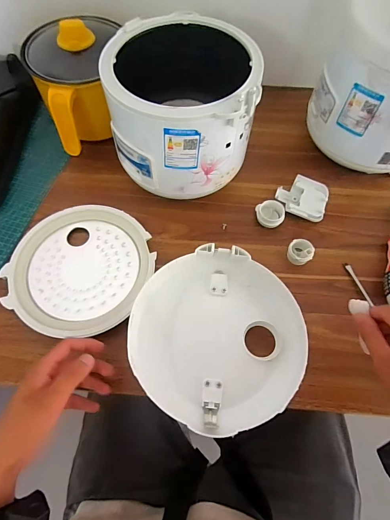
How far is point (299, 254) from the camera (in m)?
0.448
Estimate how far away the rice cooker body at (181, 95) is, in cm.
46.1
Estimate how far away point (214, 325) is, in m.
0.359
